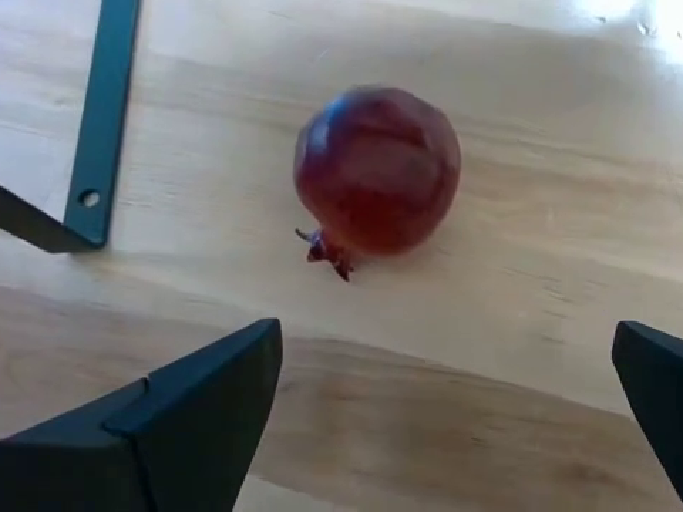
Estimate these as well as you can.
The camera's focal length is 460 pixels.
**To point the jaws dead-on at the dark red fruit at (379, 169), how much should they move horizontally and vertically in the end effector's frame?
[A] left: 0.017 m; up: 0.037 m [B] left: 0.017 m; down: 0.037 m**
[A]

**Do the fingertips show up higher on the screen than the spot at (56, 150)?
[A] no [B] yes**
[A]

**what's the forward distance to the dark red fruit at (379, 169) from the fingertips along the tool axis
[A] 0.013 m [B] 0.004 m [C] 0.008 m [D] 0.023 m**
[D]

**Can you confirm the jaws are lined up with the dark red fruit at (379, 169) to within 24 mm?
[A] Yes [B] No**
[B]

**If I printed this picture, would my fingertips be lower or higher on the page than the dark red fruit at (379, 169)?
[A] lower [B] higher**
[A]

